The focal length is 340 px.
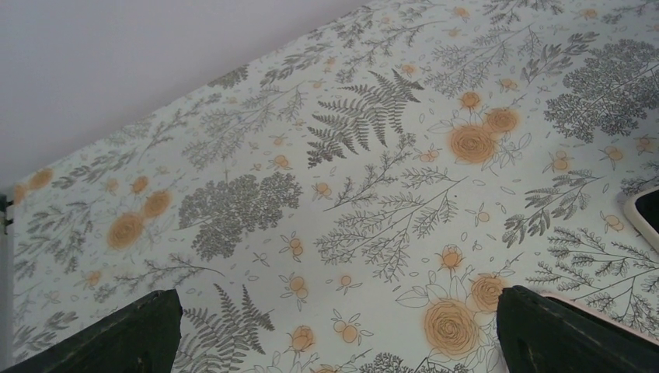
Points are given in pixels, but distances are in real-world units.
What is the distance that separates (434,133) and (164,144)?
0.309 metres

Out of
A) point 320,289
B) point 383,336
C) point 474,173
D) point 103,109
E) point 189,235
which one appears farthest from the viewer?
point 103,109

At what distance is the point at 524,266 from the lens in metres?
0.267

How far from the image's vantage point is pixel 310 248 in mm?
306

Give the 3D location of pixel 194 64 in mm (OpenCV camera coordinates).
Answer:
(-173, -154, 425)

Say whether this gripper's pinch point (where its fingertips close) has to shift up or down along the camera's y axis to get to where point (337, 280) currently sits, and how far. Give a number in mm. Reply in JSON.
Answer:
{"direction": "down", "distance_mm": 47}

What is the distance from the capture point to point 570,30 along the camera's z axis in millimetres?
377

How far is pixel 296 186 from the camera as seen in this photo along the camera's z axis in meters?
0.340

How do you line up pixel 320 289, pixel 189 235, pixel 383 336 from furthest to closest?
1. pixel 189 235
2. pixel 320 289
3. pixel 383 336

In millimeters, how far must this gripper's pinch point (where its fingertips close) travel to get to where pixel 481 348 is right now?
204

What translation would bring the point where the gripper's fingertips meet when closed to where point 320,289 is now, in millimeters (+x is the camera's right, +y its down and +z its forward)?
(-11, 54, 191)

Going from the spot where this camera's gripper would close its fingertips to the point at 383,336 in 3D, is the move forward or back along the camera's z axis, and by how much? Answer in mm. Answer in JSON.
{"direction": "forward", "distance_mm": 165}

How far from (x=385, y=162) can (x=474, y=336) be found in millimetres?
169

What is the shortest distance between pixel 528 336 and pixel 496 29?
41.5 centimetres

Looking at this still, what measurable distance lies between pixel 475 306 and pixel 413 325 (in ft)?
0.163

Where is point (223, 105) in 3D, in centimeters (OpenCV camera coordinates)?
(-13.3, -9.9, 41.4)

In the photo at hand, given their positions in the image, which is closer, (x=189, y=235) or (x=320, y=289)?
(x=320, y=289)

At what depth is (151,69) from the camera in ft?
1.323

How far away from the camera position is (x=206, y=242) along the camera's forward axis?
32.6 cm

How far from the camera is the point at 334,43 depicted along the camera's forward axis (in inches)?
17.07

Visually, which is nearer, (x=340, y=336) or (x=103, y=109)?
(x=340, y=336)

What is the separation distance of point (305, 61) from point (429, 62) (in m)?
0.152

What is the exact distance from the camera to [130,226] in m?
0.351

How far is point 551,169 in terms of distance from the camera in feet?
0.993

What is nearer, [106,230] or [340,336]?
[340,336]

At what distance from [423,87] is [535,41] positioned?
14.1 cm

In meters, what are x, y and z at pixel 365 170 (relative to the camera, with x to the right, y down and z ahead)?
(0.034, -0.015, 0.335)
